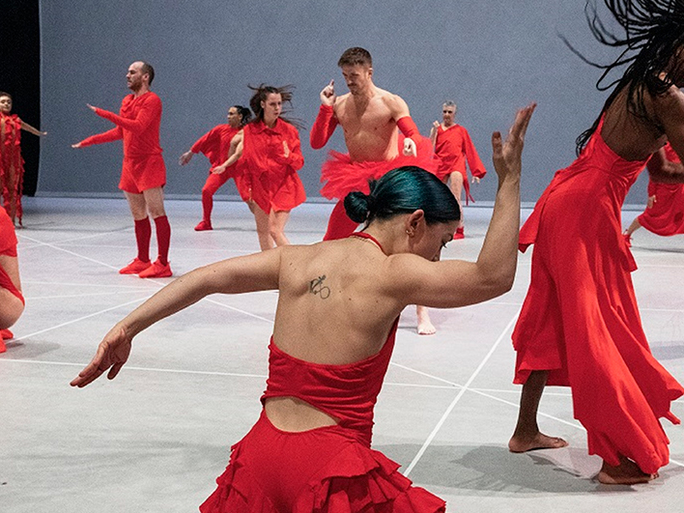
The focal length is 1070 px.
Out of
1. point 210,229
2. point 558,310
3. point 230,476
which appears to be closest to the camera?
point 230,476

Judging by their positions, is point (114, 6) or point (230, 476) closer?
point (230, 476)

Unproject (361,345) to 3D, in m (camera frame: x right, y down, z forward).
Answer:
(0.04, 0.19, 2.30)

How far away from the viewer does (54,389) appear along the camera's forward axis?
5.09 m

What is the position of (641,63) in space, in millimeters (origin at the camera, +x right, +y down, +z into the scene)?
(1029, -663, 3661)

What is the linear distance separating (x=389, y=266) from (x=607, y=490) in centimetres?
180

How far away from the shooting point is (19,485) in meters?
3.74

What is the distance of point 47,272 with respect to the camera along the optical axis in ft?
29.6

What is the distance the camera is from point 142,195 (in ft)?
30.5

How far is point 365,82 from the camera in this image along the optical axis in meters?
6.11

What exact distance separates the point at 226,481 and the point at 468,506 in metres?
1.42

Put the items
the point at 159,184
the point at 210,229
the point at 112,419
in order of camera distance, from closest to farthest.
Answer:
the point at 112,419, the point at 159,184, the point at 210,229

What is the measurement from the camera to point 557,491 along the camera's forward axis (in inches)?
144

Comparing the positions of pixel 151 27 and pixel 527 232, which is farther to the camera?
pixel 151 27

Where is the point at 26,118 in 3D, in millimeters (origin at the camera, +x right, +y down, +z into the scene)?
(-5218, -2284, 17998)

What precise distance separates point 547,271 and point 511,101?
13.2m

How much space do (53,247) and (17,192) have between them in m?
2.23

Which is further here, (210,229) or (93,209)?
(93,209)

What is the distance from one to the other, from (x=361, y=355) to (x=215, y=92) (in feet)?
51.6

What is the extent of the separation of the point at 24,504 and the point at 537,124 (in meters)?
14.0

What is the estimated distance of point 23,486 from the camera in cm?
373

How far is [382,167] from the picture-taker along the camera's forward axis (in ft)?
20.1

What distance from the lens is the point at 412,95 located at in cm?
1699
